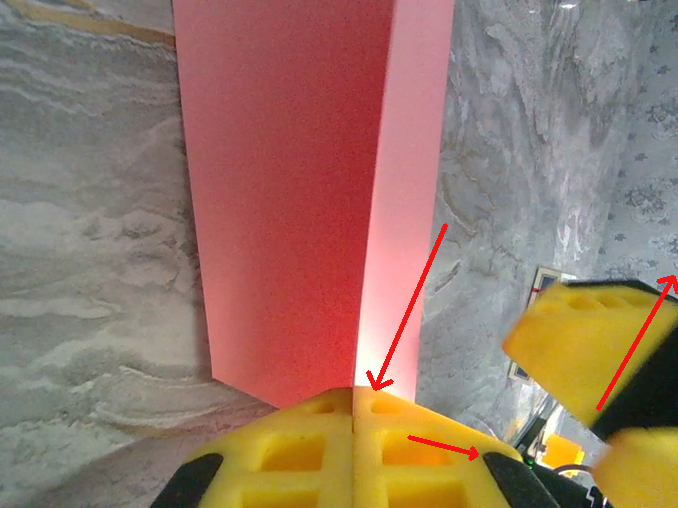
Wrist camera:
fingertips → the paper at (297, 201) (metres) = 0.050
